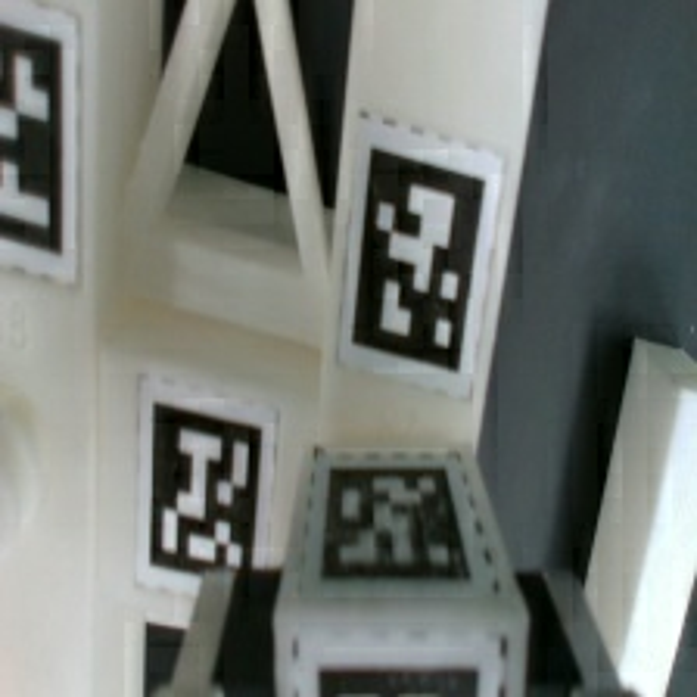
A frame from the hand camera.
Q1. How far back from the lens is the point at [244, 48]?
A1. 17.3 cm

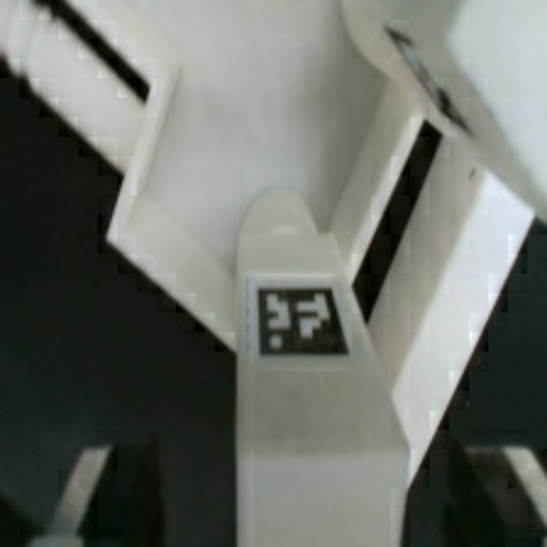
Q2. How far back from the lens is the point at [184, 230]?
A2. 14.4 cm

